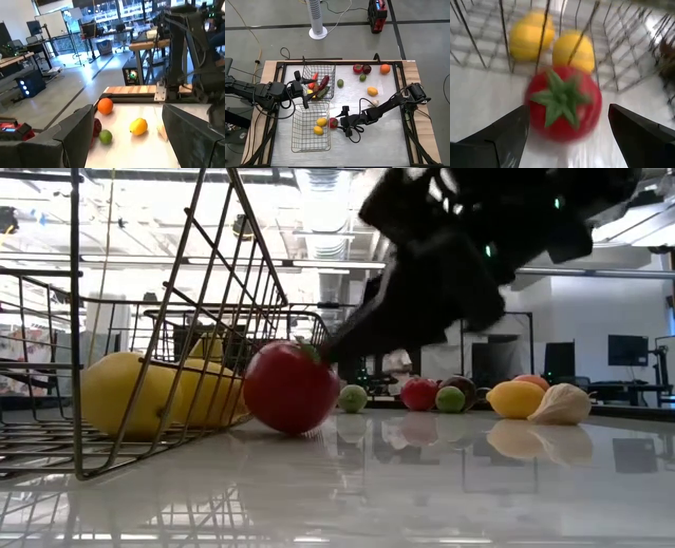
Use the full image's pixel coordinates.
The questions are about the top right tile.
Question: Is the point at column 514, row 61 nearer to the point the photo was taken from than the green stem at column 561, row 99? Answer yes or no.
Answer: no

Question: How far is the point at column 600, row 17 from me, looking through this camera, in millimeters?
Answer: 326 millimeters, roughly.

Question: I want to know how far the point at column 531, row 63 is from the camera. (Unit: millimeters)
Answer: Around 208 millimeters.

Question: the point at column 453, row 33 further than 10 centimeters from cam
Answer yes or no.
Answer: yes

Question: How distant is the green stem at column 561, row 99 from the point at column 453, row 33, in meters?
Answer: About 0.191 meters apart.

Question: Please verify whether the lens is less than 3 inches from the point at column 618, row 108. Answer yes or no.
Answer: no

